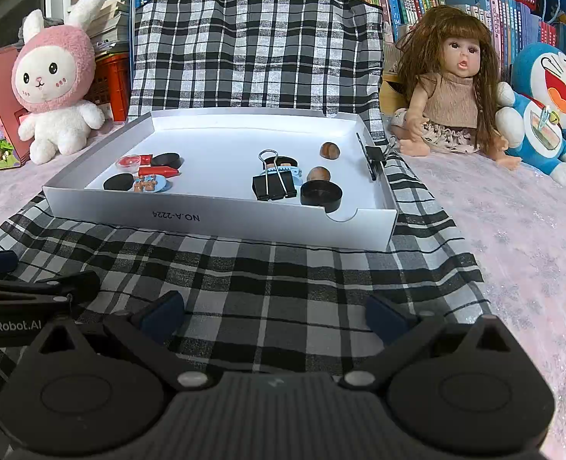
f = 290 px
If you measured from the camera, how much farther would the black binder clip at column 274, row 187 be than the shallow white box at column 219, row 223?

43 millimetres

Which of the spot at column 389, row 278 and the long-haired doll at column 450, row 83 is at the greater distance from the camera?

the long-haired doll at column 450, row 83

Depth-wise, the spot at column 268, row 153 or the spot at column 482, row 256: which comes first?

the spot at column 482, row 256

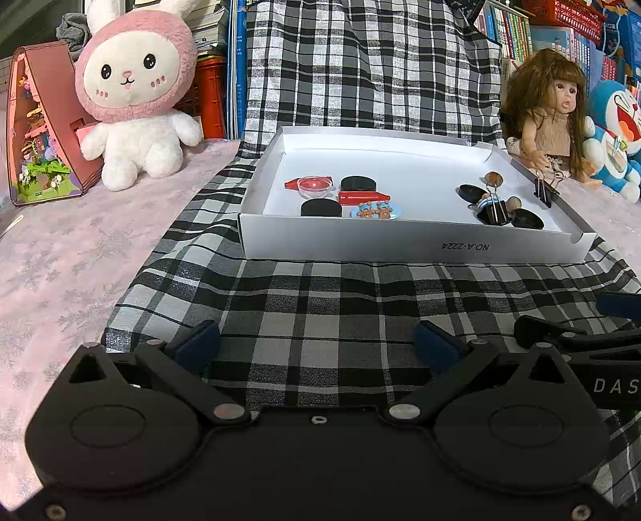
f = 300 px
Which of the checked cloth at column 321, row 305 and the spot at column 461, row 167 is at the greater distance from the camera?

the spot at column 461, row 167

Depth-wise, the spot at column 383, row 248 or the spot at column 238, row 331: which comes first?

the spot at column 238, row 331

